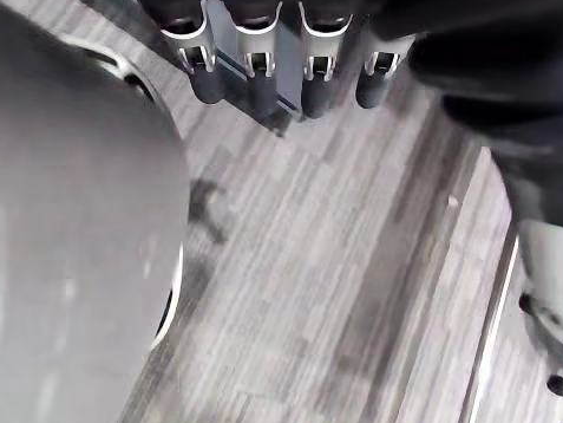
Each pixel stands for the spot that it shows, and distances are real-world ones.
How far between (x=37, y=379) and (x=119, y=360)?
0.04 metres

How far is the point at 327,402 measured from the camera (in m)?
0.75

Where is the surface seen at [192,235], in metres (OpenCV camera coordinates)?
(-0.152, 0.041, 0.636)

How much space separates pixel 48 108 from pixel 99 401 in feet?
0.34

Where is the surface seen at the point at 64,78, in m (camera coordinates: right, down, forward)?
(-0.066, -0.041, 0.113)

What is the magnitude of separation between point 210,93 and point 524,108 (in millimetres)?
112

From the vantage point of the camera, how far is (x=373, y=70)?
13.2 cm

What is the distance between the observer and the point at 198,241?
2.098 ft

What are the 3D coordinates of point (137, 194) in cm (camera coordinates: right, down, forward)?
(-5.4, -0.7, 13.9)

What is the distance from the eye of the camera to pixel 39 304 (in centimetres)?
10.1

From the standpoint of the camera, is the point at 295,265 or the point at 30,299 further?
the point at 295,265

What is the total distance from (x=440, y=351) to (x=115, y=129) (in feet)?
3.14

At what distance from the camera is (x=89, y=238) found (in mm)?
116

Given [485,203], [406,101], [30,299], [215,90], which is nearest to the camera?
[30,299]

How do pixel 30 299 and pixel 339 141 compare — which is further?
pixel 339 141

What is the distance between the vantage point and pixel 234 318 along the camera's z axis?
0.67 metres

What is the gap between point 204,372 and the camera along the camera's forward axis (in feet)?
2.12

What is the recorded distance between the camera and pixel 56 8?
1.787 feet

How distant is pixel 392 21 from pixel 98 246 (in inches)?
4.22

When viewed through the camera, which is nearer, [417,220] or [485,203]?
[417,220]

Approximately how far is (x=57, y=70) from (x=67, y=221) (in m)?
0.05

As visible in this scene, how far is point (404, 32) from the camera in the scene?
0.07 m

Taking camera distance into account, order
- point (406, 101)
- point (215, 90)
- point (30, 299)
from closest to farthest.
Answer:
point (30, 299) < point (215, 90) < point (406, 101)
